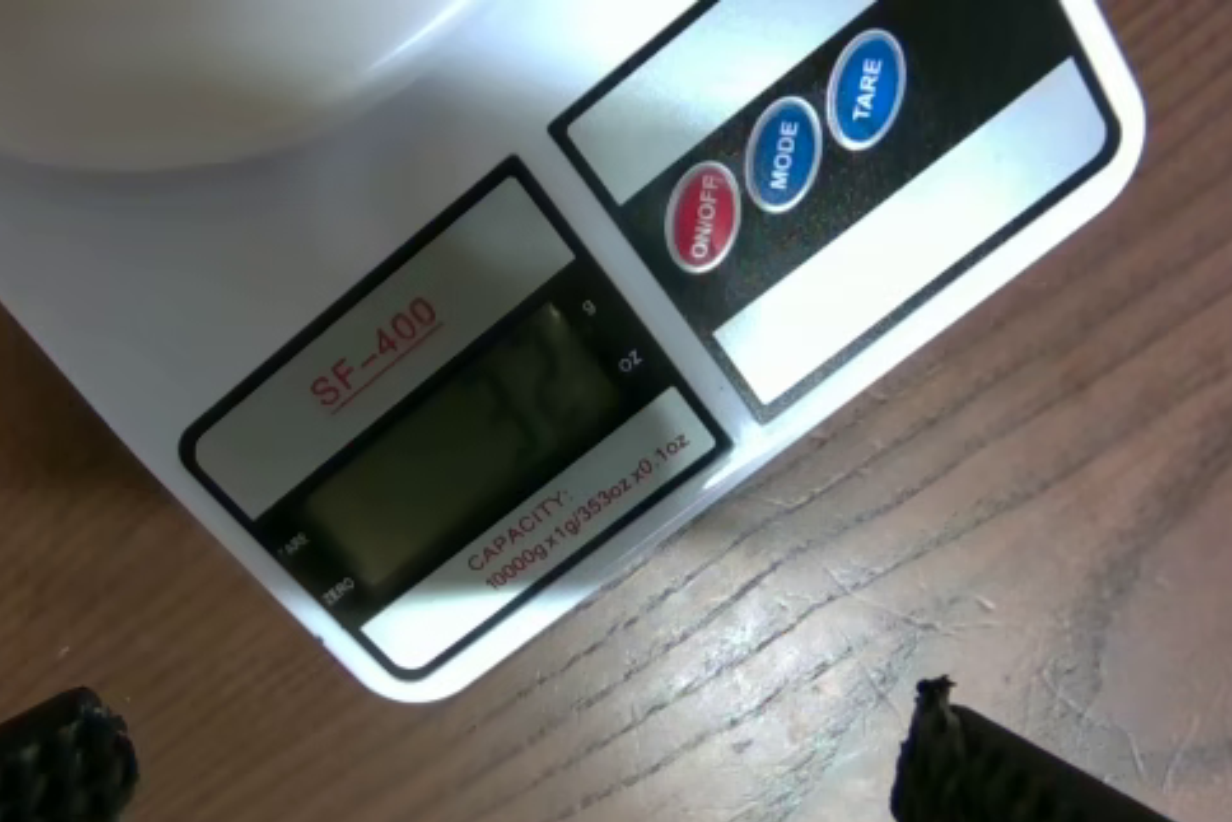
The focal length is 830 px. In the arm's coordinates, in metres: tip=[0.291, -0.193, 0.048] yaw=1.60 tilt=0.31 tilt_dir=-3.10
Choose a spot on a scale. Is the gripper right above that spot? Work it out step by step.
Scale: at (456, 332)
Where the gripper would land: (517, 622)
Error right in the picture ≈ -0.010 m
Error up in the picture ≈ 0.048 m
Picture right, in the arm's axes = (cos(yaw), sin(yaw)) = (cos(1.60), sin(1.60)) = (-0.029, 1.000)
Picture up, in the arm's axes = (-sin(yaw), cos(yaw)) = (-1.000, -0.029)
Move = error right · picture right + error up · picture up = -0.010 · (-0.029, 1.000) + 0.048 · (-1.000, -0.029) = (-0.048, -0.011) m
Goal = tip + move = (0.291, -0.193) + (-0.048, -0.011) = (0.243, -0.204) m
Distance to move = √((-0.048)² + (-0.011)²) = 0.049 m
Lined up (within 0.02 m)? 0.049 ≥ 0.02, so no
